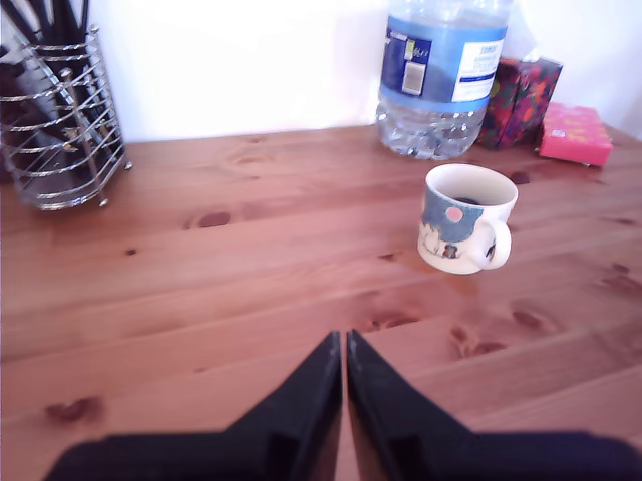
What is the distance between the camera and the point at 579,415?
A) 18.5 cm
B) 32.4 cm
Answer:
B) 32.4 cm
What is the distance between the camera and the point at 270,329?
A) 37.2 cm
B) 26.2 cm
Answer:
A) 37.2 cm
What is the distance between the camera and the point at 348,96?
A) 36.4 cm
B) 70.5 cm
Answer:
B) 70.5 cm
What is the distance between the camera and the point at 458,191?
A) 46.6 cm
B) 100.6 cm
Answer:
A) 46.6 cm
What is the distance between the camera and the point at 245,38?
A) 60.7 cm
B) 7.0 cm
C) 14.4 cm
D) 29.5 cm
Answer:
A) 60.7 cm
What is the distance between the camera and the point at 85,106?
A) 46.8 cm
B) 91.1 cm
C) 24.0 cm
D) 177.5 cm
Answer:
A) 46.8 cm
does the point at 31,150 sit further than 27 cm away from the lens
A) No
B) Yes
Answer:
B) Yes
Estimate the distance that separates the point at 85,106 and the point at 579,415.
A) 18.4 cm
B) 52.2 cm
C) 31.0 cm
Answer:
B) 52.2 cm
